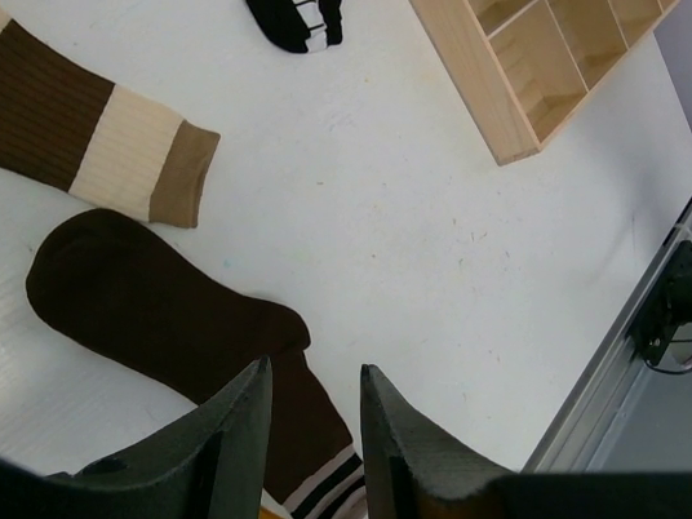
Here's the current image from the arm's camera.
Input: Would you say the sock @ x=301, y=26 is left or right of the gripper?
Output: left
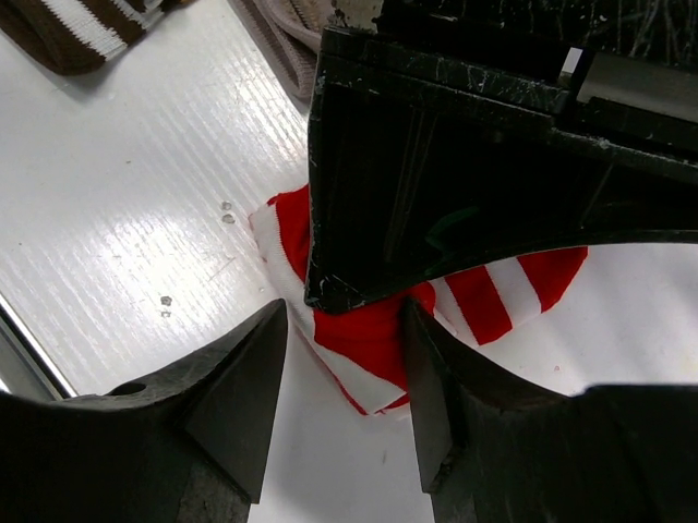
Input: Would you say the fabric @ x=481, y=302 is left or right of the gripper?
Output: right
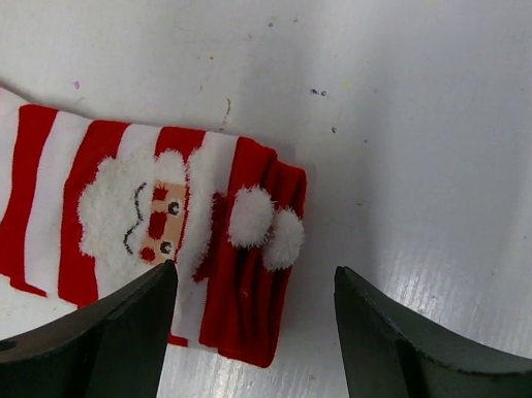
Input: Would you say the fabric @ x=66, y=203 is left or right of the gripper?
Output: left
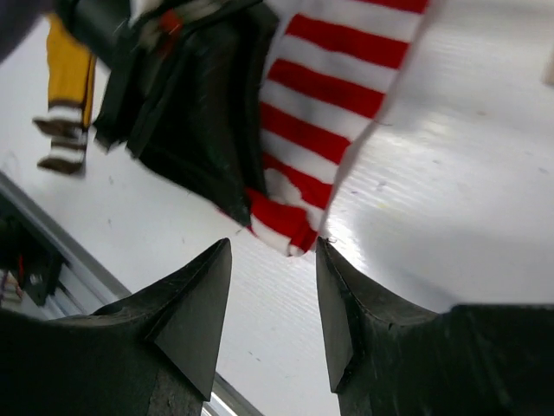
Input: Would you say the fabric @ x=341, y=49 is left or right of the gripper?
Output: right
